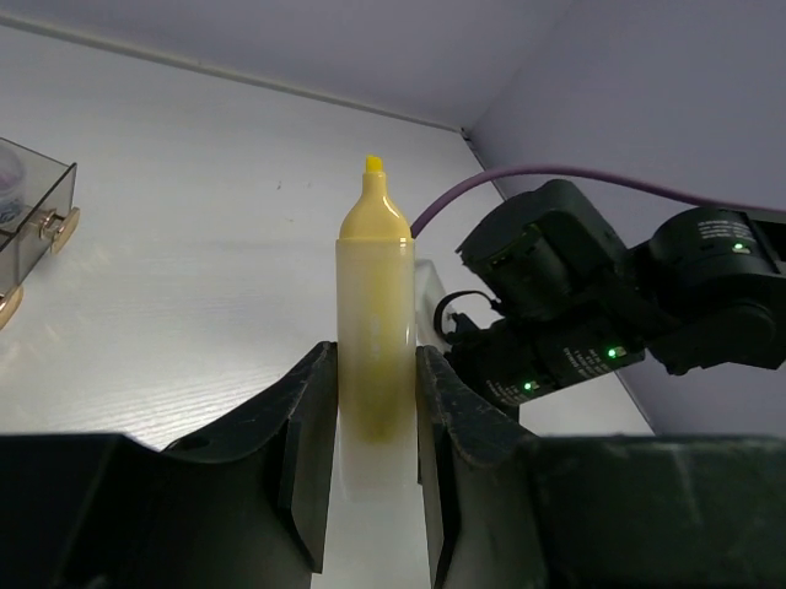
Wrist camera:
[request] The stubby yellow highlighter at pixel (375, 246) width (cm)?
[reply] 2.2 cm
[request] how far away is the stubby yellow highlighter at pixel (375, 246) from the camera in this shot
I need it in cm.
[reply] 13.5 cm
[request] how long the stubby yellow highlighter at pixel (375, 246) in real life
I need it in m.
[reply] 0.103 m
